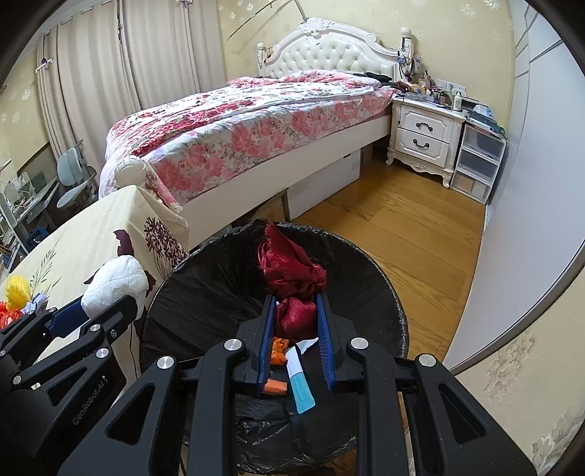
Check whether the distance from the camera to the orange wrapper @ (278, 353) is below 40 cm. yes
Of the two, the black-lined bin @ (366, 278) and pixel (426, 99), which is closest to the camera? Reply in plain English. Between the black-lined bin @ (366, 278) and pixel (426, 99), the lens is nearest to the black-lined bin @ (366, 278).
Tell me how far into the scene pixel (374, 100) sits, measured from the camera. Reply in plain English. The range from the camera to pixel (374, 100) is 108.7 cm.
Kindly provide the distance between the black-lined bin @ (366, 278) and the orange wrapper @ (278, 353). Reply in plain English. The estimated distance from the orange wrapper @ (278, 353) to the black-lined bin @ (366, 278) is 13.8 cm.
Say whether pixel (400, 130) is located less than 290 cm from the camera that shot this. yes
